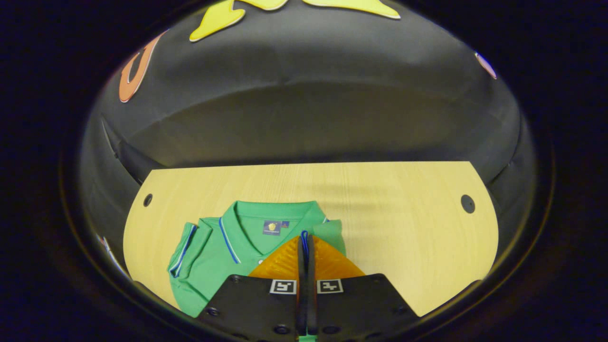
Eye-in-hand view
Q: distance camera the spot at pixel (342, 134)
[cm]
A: 26.0
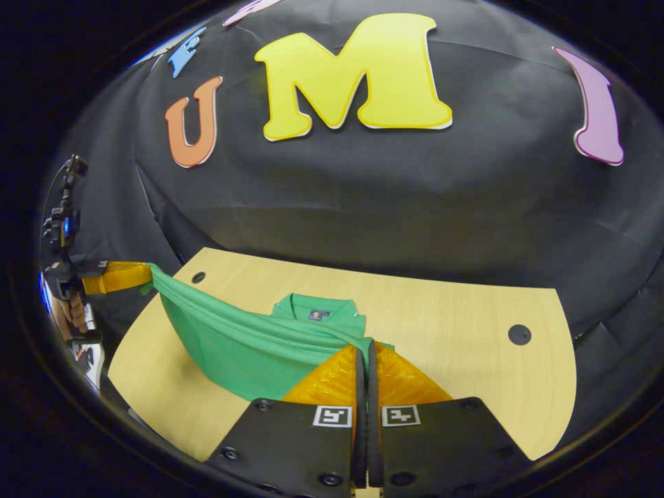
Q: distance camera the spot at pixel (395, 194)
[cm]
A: 37.1
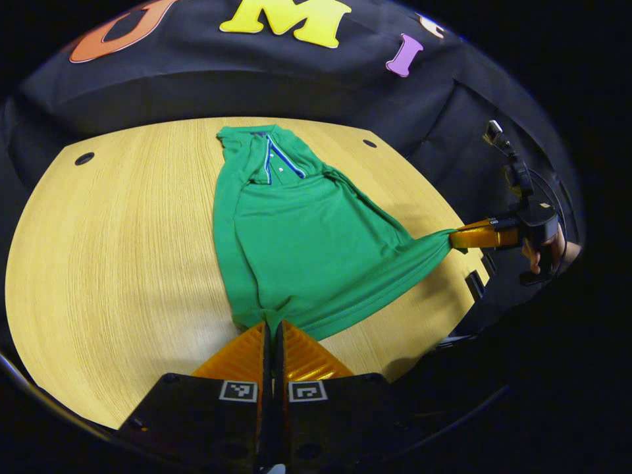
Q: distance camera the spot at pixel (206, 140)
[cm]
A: 37.9
